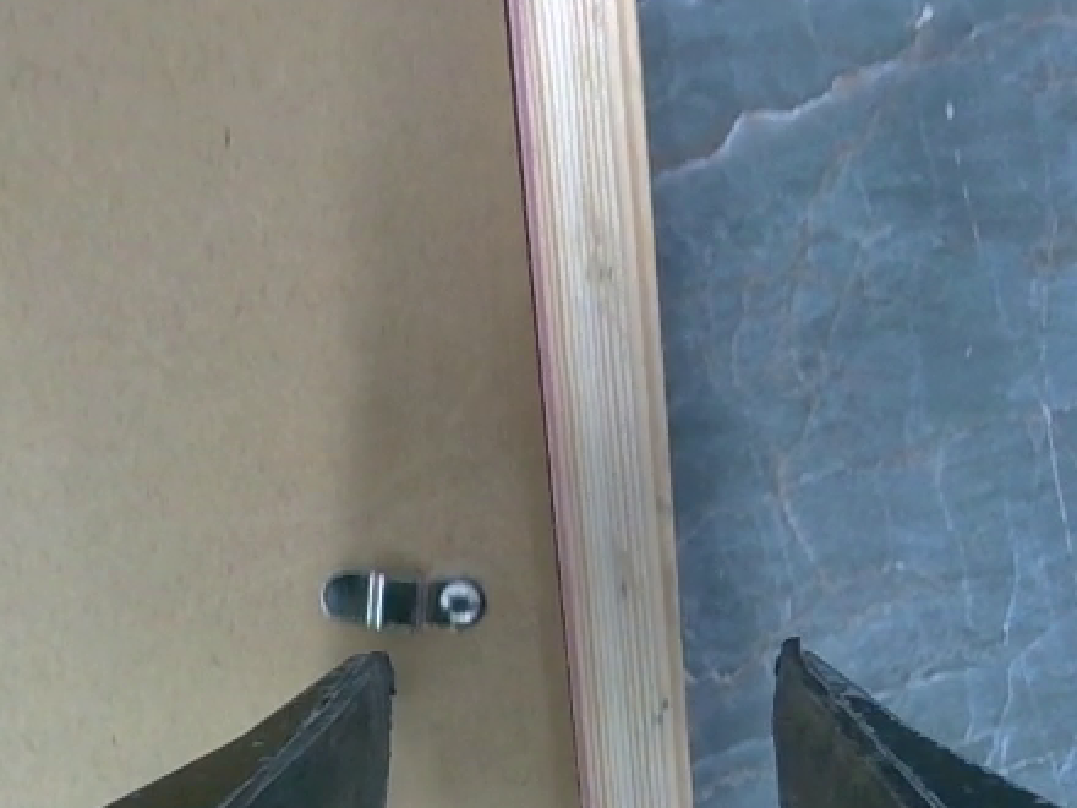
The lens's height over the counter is 155 mm.
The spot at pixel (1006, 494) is 0 mm above the counter.
